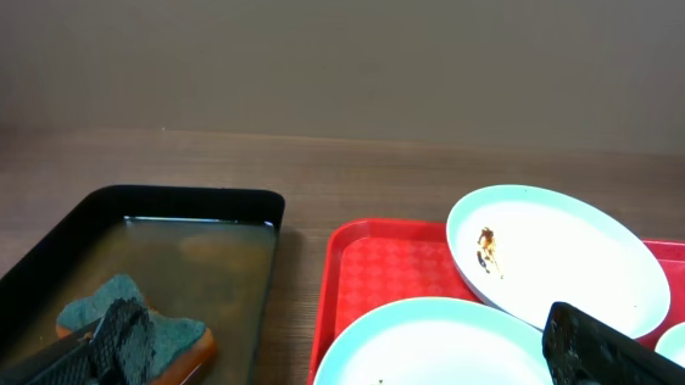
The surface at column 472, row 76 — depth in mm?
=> 553
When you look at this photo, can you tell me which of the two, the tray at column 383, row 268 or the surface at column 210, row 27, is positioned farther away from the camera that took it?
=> surface at column 210, row 27
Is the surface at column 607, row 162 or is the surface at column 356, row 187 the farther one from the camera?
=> surface at column 607, row 162
